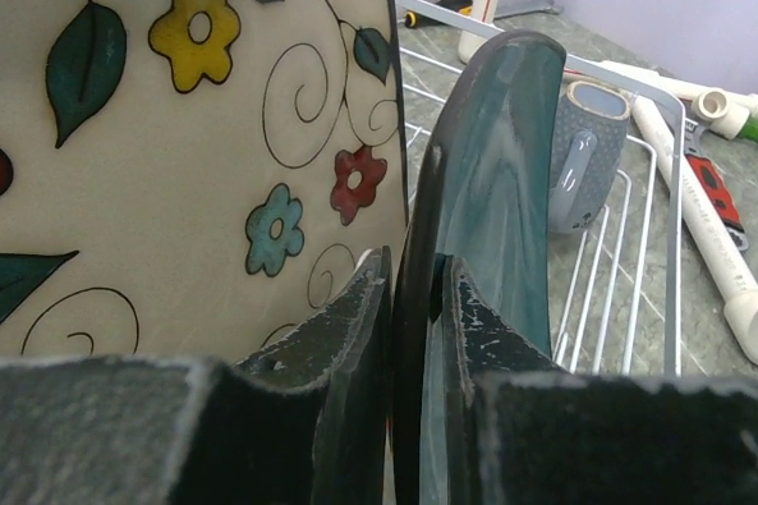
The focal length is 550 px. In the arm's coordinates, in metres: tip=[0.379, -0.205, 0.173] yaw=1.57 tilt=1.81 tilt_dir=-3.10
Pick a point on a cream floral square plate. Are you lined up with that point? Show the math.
Cream floral square plate: pixel (154, 146)
Spot straight below the gripper: (422, 266)
Gap right in the image ≈ -0.076 m
Gap up in the image ≈ 0.016 m
Image right, in the arm's axes = (cos(yaw), sin(yaw)) = (cos(1.57), sin(1.57)) = (0.001, 1.000)
Image up, in the arm's axes = (-sin(yaw), cos(yaw)) = (-1.000, 0.001)
Move = gap right · image right + gap up · image up = -0.076 · (0.001, 1.000) + 0.016 · (-1.000, 0.001) = (-0.016, -0.076) m
Target = tip + move = (0.379, -0.205) + (-0.016, -0.076) = (0.363, -0.281) m
Distance to move = √((-0.016)² + (-0.076)²) = 0.078 m
Lined up (within 0.02 m)? 0.078 ≥ 0.02, so no
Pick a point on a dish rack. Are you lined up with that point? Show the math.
Dish rack: pixel (591, 297)
Spot straight below the gripper: (422, 266)
Gap right in the image ≈ 0.139 m
Gap up in the image ≈ 0.156 m (measured in the arm's xy plane; from this camera angle, the point appears below the landing spot)
Image right, in the arm's axes = (cos(yaw), sin(yaw)) = (cos(1.57), sin(1.57)) = (0.001, 1.000)
Image up, in the arm's axes = (-sin(yaw), cos(yaw)) = (-1.000, 0.001)
Move = gap right · image right + gap up · image up = 0.139 · (0.001, 1.000) + 0.156 · (-1.000, 0.001) = (-0.156, 0.139) m
Target = tip + move = (0.379, -0.205) + (-0.156, 0.139) = (0.223, -0.066) m
Distance to move = √((-0.156)² + 0.139²) = 0.209 m
Lined up (within 0.02 m)? 0.209 ≥ 0.02, so no
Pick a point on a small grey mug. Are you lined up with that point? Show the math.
Small grey mug: pixel (595, 109)
Spot straight below the gripper: (422, 266)
Gap right in the image ≈ 0.109 m
Gap up in the image ≈ 0.203 m
Image right, in the arm's axes = (cos(yaw), sin(yaw)) = (cos(1.57), sin(1.57)) = (0.001, 1.000)
Image up, in the arm's axes = (-sin(yaw), cos(yaw)) = (-1.000, 0.001)
Move = gap right · image right + gap up · image up = 0.109 · (0.001, 1.000) + 0.203 · (-1.000, 0.001) = (-0.203, 0.109) m
Target = tip + move = (0.379, -0.205) + (-0.203, 0.109) = (0.176, -0.096) m
Distance to move = √((-0.203)² + 0.109²) = 0.230 m
Lined up (within 0.02 m)? 0.230 ≥ 0.02, so no
